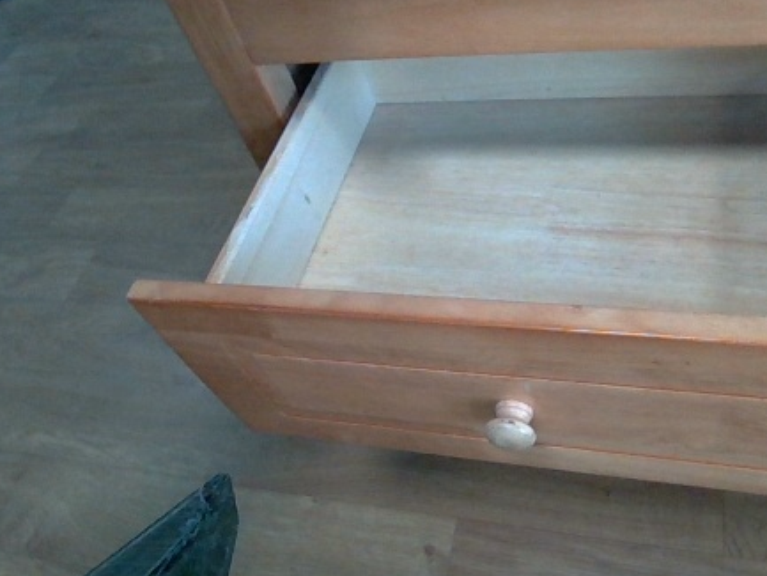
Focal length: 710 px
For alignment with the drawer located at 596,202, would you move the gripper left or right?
right
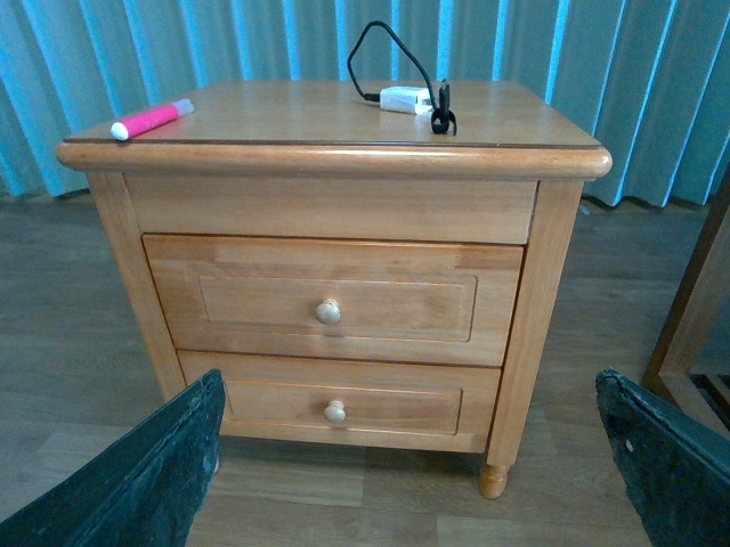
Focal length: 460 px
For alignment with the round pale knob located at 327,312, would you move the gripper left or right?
left
